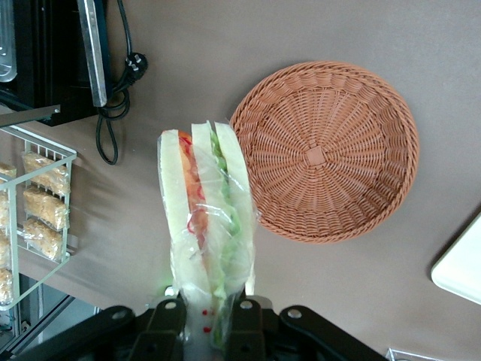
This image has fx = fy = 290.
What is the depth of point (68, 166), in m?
0.61
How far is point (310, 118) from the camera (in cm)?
46.9
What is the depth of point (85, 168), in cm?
63.2
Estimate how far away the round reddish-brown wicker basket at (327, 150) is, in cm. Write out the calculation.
Actual size ~ 28.8 cm
Edges: (303, 62), (357, 236)
Apparent size = sqrt((357 - 303)**2 + (236 - 62)**2) = 182 px
Depth = focal length * actual size / apparent size = 290 * 28.8 / 182 = 45.9 cm
